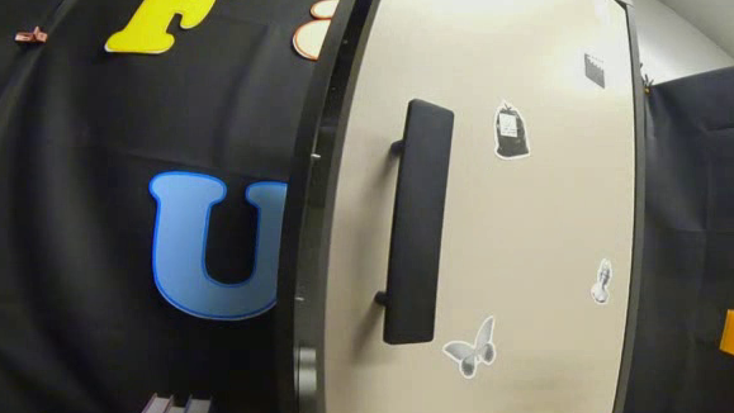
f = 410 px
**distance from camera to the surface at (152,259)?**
72.3 cm

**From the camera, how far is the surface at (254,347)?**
75.0 cm

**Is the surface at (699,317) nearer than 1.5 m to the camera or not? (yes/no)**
yes

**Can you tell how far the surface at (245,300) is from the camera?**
76.1 cm

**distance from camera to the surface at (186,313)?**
72.6 cm

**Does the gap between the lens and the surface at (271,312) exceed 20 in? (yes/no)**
yes

